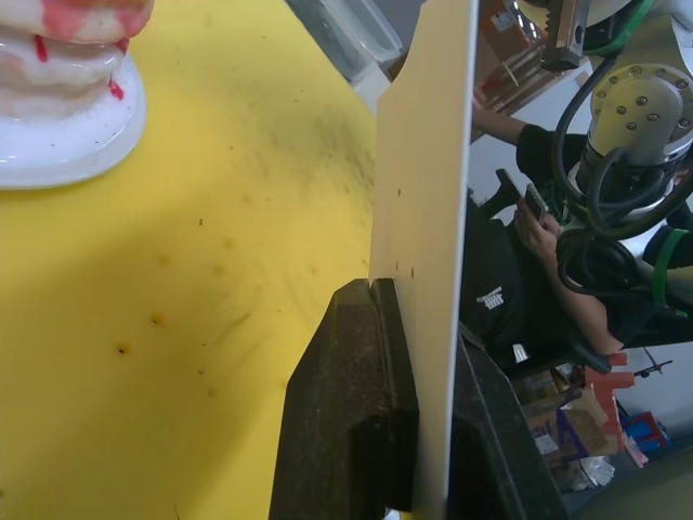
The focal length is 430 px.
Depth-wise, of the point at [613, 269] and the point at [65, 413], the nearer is the point at [65, 413].
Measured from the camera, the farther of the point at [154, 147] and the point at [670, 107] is the point at [670, 107].
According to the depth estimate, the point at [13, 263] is 5 inches from the camera.
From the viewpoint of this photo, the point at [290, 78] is 13 inches away.
